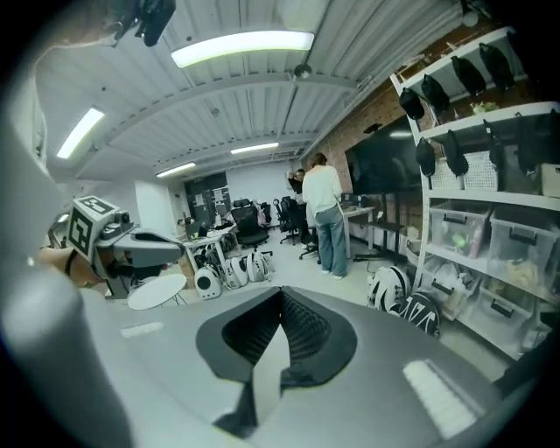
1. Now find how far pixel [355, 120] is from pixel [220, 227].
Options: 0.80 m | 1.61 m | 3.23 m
3.23 m
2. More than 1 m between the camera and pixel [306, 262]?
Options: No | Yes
Yes
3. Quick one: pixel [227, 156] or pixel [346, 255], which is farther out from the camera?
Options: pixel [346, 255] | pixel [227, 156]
pixel [227, 156]
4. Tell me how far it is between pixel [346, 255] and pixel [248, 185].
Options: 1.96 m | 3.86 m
3.86 m
